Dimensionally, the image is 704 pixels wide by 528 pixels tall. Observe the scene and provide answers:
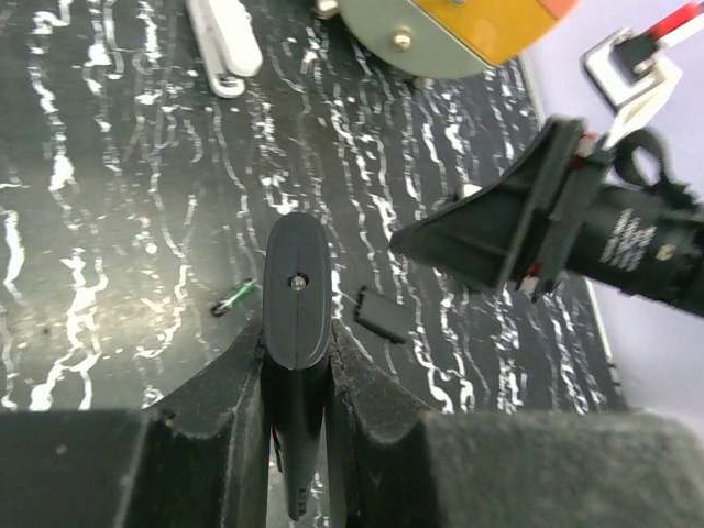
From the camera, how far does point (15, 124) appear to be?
0.318m

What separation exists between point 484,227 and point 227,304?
0.213 meters

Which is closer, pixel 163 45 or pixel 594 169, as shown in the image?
pixel 594 169

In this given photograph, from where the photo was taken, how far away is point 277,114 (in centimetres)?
47.1

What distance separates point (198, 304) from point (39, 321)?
11.4cm

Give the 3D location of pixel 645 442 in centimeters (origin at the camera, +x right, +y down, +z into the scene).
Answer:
(2.0, 1.2, 3.5)

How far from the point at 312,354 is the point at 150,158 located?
0.338 meters

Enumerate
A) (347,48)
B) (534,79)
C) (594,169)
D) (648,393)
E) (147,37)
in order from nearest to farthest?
(594,169)
(147,37)
(347,48)
(648,393)
(534,79)

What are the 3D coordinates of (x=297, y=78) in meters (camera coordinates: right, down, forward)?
(-0.058, -0.196, 0.500)

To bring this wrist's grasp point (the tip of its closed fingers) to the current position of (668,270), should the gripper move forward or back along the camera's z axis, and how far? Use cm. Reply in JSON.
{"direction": "forward", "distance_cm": 11.0}

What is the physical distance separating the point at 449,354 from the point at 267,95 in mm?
338

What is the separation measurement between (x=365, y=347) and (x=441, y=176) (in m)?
0.258

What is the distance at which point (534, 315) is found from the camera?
66.5 centimetres

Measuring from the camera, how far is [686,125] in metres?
0.723

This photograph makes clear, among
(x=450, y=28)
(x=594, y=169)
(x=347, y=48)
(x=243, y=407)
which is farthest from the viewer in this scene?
(x=347, y=48)

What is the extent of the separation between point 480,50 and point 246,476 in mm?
560

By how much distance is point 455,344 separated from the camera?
1.814ft

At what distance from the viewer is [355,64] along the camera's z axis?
56.4 centimetres

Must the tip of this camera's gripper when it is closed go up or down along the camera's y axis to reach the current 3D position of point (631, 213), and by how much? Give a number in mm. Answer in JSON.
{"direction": "up", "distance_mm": 46}

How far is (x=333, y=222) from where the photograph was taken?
483mm

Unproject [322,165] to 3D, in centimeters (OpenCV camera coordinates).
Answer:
(-3.1, -10.1, 49.2)

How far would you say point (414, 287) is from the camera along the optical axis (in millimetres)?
532

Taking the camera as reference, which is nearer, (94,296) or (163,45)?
(94,296)

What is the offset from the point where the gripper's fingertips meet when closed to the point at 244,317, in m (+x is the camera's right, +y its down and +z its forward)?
(-0.074, 0.026, 0.248)

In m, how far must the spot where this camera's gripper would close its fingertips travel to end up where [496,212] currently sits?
0.171

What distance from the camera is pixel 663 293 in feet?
0.869

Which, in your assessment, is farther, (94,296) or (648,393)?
(648,393)
